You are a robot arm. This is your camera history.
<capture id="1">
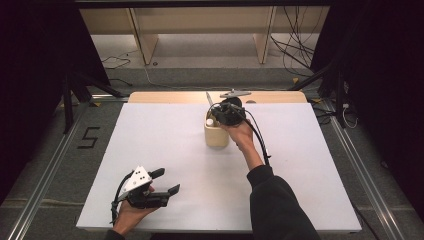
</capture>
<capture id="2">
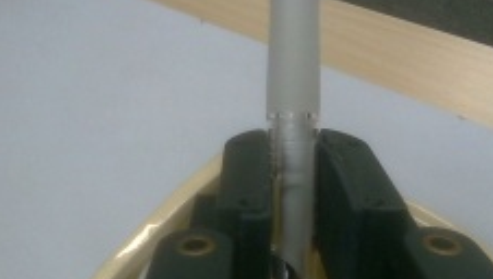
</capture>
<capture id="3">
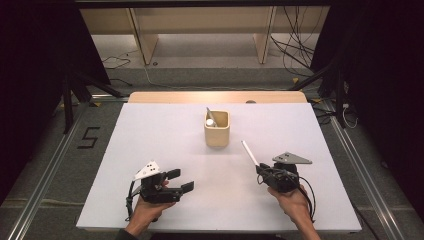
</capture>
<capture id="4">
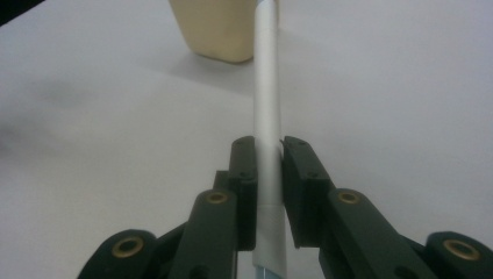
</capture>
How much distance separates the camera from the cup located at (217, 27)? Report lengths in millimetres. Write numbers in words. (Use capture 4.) Two hundred seventeen millimetres
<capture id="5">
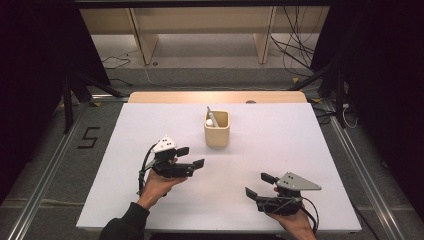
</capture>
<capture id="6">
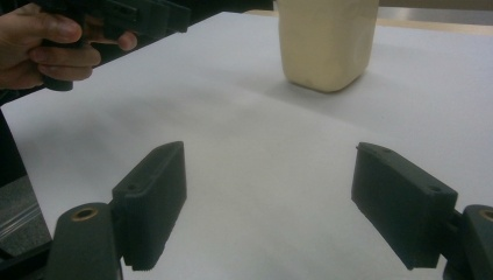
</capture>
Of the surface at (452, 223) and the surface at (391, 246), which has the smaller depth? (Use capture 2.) The surface at (391, 246)
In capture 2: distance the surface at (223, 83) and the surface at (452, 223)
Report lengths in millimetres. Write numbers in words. One hundred sixty-five millimetres
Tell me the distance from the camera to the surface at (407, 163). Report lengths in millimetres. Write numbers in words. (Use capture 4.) One hundred sixty-four millimetres
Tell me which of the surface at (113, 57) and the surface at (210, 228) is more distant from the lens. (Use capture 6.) The surface at (113, 57)
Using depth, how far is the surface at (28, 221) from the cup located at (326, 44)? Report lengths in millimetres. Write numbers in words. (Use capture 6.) One thousand five hundred forty-three millimetres
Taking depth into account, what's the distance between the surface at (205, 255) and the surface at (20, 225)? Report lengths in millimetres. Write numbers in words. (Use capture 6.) One thousand four hundred ninety-one millimetres
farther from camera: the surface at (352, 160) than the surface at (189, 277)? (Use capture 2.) Yes
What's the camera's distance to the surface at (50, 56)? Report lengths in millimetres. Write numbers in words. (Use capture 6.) Two hundred seventeen millimetres
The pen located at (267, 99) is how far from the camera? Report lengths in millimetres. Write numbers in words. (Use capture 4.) Ninety-five millimetres
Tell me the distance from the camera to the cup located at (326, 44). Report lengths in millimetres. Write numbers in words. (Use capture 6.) Two hundred forty-three millimetres
